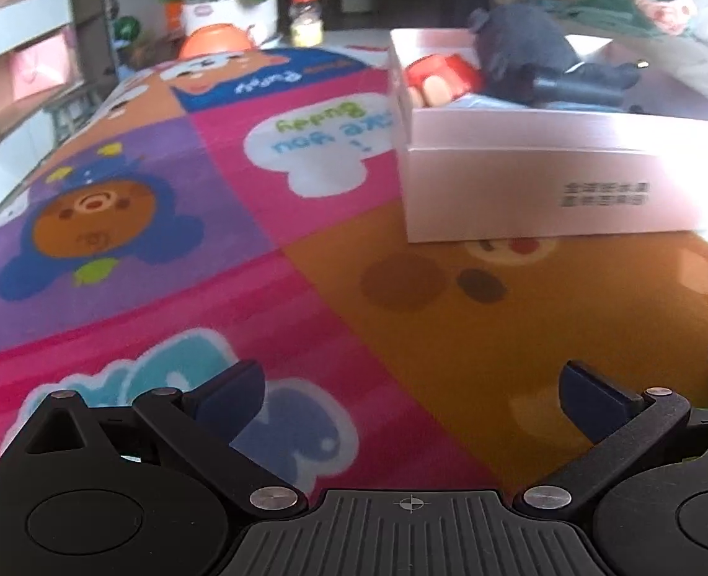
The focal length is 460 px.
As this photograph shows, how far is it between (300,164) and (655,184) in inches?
8.56

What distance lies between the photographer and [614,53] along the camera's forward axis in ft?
1.007

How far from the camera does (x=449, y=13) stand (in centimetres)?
191.7

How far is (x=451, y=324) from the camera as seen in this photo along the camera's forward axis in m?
0.184

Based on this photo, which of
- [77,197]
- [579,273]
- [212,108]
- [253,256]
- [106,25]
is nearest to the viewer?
[579,273]

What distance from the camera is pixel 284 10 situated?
107.8 centimetres

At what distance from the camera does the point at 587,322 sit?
0.578 ft

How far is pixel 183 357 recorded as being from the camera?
0.179 m

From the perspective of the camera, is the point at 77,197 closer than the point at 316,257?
No

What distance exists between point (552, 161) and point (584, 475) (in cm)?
16.3

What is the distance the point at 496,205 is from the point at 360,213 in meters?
0.075

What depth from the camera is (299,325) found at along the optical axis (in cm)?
19.0

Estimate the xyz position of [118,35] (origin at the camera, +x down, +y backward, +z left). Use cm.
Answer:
(-151.4, -231.7, 153.0)

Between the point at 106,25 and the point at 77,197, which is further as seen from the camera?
the point at 106,25

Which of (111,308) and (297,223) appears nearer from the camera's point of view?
(111,308)

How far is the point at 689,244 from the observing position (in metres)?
0.207

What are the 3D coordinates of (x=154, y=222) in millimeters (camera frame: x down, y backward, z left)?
(-36, -254, 118)

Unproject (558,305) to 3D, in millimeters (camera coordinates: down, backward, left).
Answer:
(8, -185, -87)

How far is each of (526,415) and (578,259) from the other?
95 millimetres

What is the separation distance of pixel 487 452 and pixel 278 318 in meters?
0.100

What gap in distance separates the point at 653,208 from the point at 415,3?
12.816 ft

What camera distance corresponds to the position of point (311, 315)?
19.5 cm

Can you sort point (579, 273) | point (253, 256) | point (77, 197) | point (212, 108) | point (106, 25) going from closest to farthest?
point (579, 273) → point (253, 256) → point (77, 197) → point (212, 108) → point (106, 25)
